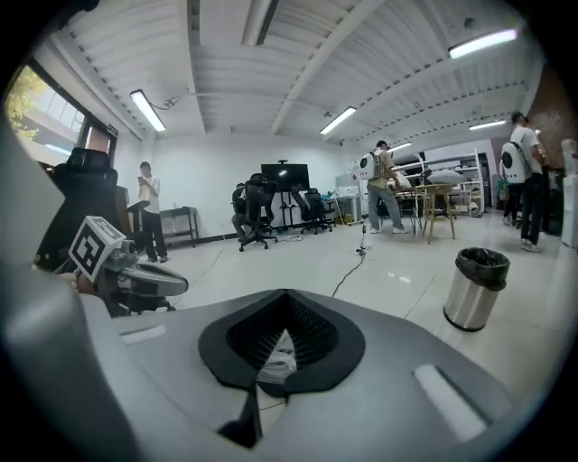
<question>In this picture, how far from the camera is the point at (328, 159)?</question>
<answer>417 cm.</answer>
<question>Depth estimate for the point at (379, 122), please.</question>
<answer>It's about 297 cm away.</answer>
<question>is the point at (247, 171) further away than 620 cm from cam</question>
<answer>no</answer>
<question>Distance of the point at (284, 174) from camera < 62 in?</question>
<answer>no</answer>
